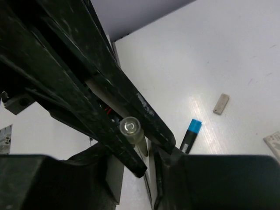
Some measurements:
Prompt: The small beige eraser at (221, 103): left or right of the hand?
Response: right

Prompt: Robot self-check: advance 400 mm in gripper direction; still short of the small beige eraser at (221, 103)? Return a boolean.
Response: false

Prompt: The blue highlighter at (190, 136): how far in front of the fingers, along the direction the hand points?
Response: roughly 134 mm

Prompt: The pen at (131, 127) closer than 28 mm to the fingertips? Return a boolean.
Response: false

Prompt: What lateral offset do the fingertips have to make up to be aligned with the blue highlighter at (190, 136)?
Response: 122 mm to the right

